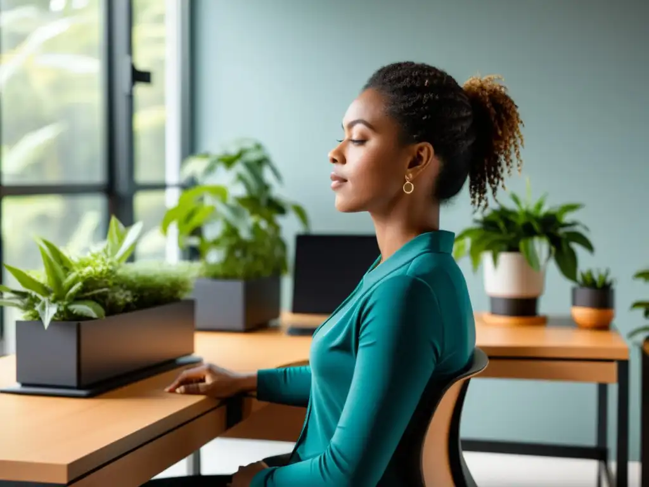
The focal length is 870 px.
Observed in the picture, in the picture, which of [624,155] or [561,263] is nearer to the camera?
[561,263]

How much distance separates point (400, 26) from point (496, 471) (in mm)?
1941

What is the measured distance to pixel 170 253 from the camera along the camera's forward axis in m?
3.95

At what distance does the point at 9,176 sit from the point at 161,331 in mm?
1090

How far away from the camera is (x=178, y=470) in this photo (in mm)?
3514

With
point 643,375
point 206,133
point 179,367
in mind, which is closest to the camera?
point 179,367

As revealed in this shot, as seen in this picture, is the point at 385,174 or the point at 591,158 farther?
the point at 591,158

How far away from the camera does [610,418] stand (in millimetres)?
3717

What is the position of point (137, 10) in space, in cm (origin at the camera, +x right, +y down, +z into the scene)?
(-76, -95, 355)

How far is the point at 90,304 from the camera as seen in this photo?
1.82 meters

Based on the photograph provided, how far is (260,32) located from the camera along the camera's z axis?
3939 mm

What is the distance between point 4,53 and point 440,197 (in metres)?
1.81

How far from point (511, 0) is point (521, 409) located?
5.82 ft

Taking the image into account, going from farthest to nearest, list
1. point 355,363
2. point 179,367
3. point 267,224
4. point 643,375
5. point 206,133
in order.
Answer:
point 206,133
point 267,224
point 643,375
point 179,367
point 355,363

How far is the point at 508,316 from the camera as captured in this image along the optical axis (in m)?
3.00

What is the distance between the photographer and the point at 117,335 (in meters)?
1.89

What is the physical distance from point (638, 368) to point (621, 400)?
1264mm

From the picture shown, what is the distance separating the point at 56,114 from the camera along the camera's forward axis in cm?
309

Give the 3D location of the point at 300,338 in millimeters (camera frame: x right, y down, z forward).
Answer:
(-75, 300, 2736)

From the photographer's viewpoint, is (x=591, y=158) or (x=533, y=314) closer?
(x=533, y=314)

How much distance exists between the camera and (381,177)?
152 cm

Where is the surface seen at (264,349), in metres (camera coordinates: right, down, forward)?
(-0.17, 0.31, 2.53)

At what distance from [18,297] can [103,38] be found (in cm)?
175
